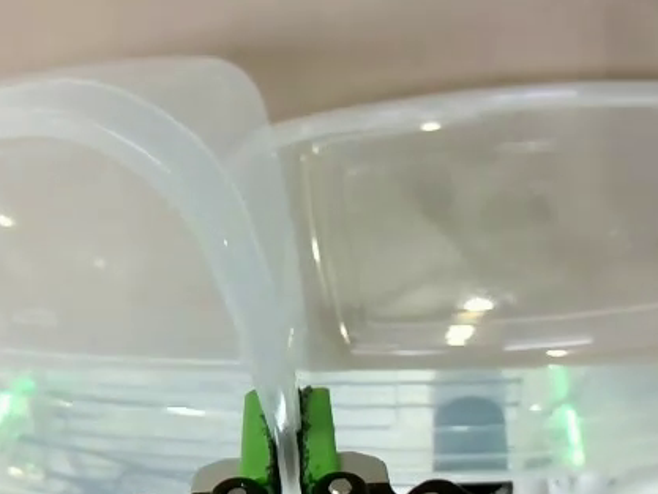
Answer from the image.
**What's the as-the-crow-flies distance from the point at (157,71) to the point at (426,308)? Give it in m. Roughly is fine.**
0.23 meters

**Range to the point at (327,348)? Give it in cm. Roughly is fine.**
41 centimeters

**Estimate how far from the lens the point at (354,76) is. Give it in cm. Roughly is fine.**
33 centimeters

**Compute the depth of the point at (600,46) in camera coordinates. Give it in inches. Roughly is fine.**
12 inches

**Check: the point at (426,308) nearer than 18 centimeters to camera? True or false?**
false

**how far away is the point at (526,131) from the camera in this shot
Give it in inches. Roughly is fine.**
13 inches

